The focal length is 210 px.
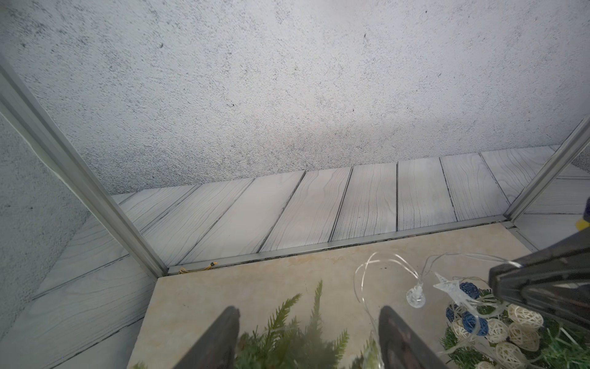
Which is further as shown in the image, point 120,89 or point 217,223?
point 217,223

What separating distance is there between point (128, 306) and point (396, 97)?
2.390 ft

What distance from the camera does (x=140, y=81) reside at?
320 millimetres

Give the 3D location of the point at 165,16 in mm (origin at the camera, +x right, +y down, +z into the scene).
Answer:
(-188, -230, 283)

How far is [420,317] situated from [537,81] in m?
0.558

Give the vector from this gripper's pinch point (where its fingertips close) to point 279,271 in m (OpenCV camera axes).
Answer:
(-0.062, 0.145, 0.477)

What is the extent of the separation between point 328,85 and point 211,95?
0.209m

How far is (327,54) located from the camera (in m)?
0.350

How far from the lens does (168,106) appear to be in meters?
0.350

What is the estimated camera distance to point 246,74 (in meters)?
0.346

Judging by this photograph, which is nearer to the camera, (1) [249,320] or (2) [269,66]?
(2) [269,66]

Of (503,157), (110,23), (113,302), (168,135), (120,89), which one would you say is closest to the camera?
(110,23)

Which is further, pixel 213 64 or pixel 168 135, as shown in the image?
pixel 168 135

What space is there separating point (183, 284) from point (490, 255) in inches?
34.57

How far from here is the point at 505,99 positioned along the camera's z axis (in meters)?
0.463

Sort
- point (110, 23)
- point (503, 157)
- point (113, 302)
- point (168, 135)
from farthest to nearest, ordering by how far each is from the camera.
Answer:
point (503, 157)
point (113, 302)
point (168, 135)
point (110, 23)

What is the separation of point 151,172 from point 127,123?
95mm

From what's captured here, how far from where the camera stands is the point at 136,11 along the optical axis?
0.275m

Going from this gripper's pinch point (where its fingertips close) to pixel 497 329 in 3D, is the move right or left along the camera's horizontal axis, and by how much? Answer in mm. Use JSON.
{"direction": "right", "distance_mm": 258}

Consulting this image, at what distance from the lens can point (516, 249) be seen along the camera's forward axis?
62.9cm

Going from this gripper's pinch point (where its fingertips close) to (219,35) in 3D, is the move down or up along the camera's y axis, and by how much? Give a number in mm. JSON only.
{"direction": "up", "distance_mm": 274}

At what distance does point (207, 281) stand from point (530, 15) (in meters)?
0.852

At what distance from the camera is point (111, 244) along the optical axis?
448 mm

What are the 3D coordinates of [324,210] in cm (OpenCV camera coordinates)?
(6.2, 4.0, 57.6)

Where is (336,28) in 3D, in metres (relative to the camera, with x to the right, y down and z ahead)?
(0.056, -0.250, 0.329)

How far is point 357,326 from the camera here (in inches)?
18.94

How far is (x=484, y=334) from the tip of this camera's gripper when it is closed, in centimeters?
32.3
